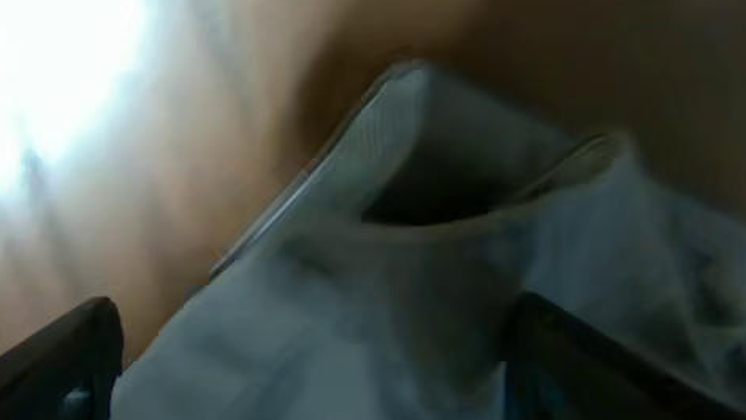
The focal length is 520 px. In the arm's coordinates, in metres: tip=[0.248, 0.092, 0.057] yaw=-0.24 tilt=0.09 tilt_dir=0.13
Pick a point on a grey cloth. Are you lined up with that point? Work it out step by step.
Grey cloth: pixel (696, 295)
Where the gripper would land: (293, 157)
Gap right in the picture ≈ 0.129 m
Gap up in the picture ≈ -0.043 m
Picture right, in the arm's axes = (cos(yaw), sin(yaw)) = (cos(-0.24), sin(-0.24)) = (0.971, -0.238)
Picture up, in the arm's axes = (-sin(yaw), cos(yaw)) = (0.238, 0.971)
Move = gap right × picture right + gap up × picture up = 0.129 × (0.971, -0.238) + (-0.043) × (0.238, 0.971) = (0.115, -0.072) m
New position = tip + move = (0.248, 0.092) + (0.115, -0.072) = (0.363, 0.020) m
Length of the move = √(0.115² + (-0.072)²) = 0.136 m
Lined up (within 0.02 m)? 0.136 ≥ 0.02, so no
